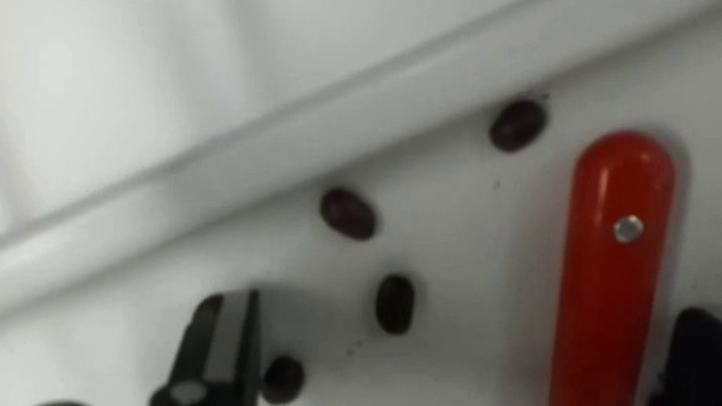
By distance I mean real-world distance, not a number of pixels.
Between the point at column 461, row 390 and the point at column 408, row 315, what's the distance? Round it. Tell me briefly.
~2 cm
What depth would a depth sensor at the camera report for the point at column 408, row 315? Round it. Tell me briefly.
About 15 cm from the camera.
How far is the point at column 336, row 27 from where the picture was taken? Round it. Tell me briefly.
Its depth is about 14 cm.
Would you say the point at column 217, row 258 sits under 30 cm away from the camera?
Yep.
What distance separates the point at column 541, row 232 from the camera? Round it. Tell me briefly.
I'd estimate 15 cm.
